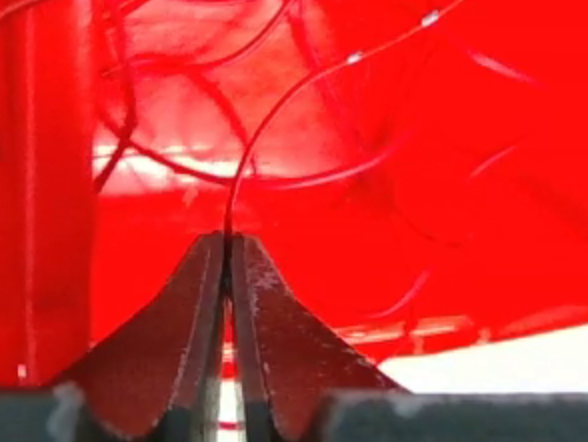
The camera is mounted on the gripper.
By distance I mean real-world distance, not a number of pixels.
Question: I want to know how far point (299, 107) is from point (215, 133).
Answer: approx. 2.3 centimetres

Question: Please give distance of point (13, 285) from point (399, 217).
Answer: approx. 12.9 centimetres

Question: Point (109, 399) vs point (215, 133): is the first one nearer the camera? True or false?
Answer: true

Question: What's the spatial distance between point (401, 289) and point (109, 399)?
Answer: approx. 13.2 centimetres

Question: What's nearer the camera in this picture, point (401, 289) or point (13, 285)?
Answer: point (13, 285)

Question: Estimate how far from the lens point (295, 187) is.
Answer: approx. 20.9 centimetres

